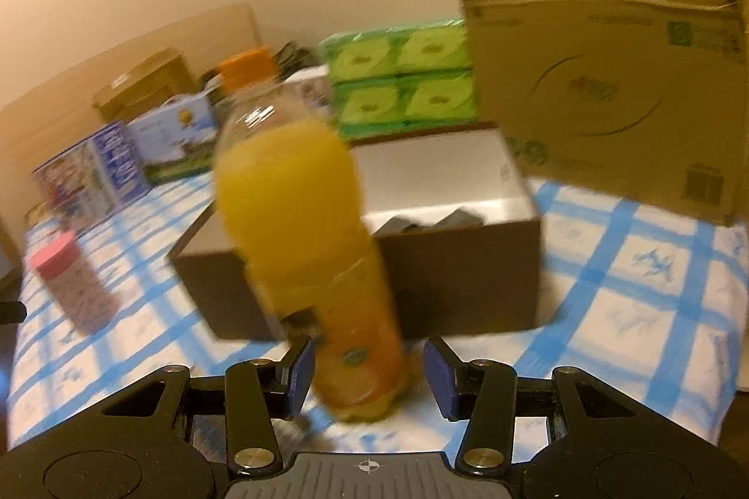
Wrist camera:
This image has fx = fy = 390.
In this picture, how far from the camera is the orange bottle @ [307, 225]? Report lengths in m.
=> 0.204 m.
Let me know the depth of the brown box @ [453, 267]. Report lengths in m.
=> Its depth is about 0.297 m.
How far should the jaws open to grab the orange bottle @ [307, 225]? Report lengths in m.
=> 0.078 m or so.
